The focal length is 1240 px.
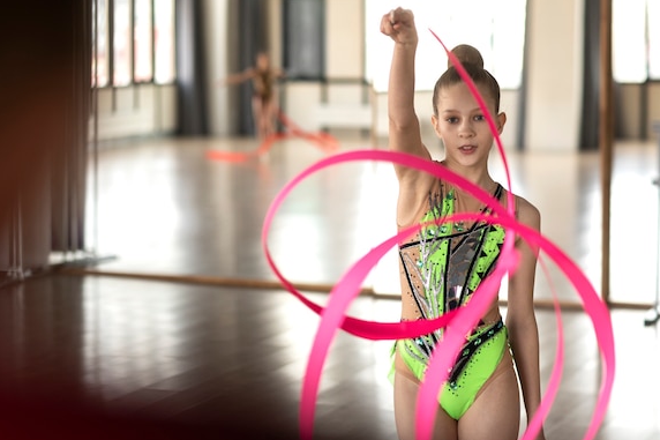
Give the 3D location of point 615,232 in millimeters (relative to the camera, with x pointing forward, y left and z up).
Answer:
(10551, -2425, -108)

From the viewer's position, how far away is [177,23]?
2256 cm

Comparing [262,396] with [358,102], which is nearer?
[262,396]

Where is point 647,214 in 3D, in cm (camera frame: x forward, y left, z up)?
(1191, -305, 6)

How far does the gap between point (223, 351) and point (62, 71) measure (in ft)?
9.80

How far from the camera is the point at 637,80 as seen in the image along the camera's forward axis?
20.6m

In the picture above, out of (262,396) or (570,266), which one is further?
(262,396)

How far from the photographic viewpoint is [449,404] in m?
2.82

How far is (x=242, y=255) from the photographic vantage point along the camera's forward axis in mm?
8897

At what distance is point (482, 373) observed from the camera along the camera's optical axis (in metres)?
2.82

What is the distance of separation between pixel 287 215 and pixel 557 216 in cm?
247

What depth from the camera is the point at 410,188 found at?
2.82 meters

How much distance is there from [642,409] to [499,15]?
559 inches

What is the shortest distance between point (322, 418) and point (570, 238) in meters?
5.46

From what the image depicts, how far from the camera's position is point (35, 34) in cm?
792

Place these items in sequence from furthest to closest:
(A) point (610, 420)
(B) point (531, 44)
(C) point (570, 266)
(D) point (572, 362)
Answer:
1. (B) point (531, 44)
2. (D) point (572, 362)
3. (A) point (610, 420)
4. (C) point (570, 266)

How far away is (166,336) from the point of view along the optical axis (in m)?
6.27

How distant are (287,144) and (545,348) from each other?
14904mm

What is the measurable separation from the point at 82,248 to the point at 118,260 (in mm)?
278

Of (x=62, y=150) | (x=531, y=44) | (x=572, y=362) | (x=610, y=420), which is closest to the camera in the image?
(x=610, y=420)

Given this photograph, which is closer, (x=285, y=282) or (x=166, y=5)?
(x=285, y=282)

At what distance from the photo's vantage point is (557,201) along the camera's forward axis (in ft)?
41.3

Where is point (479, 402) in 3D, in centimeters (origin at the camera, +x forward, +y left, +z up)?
(282, -34, -41)
